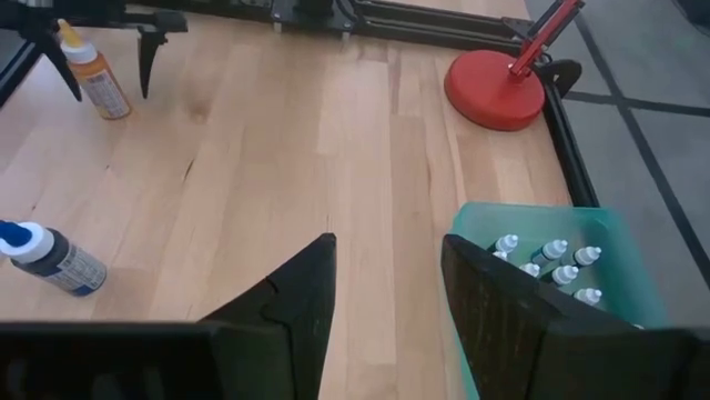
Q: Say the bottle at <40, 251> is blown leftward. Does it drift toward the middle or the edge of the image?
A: the edge
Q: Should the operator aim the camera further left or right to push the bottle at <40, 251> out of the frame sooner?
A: right
